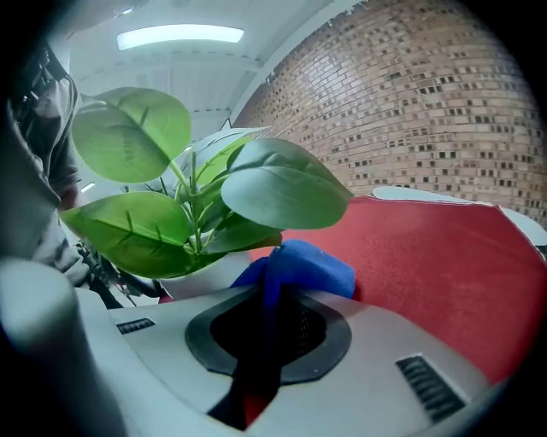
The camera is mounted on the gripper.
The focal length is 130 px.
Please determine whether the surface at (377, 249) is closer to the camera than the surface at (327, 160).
yes
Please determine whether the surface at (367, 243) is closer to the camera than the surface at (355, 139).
yes
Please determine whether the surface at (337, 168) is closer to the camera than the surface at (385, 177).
no
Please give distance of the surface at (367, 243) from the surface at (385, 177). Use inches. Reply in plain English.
Just about 54.9in.
